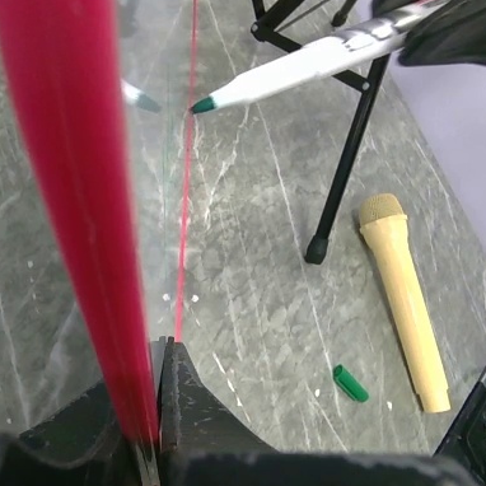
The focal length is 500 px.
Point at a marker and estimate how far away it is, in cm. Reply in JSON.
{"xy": [332, 55], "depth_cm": 13.3}
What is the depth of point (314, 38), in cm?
64.8
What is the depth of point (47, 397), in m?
0.288
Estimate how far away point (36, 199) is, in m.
0.325
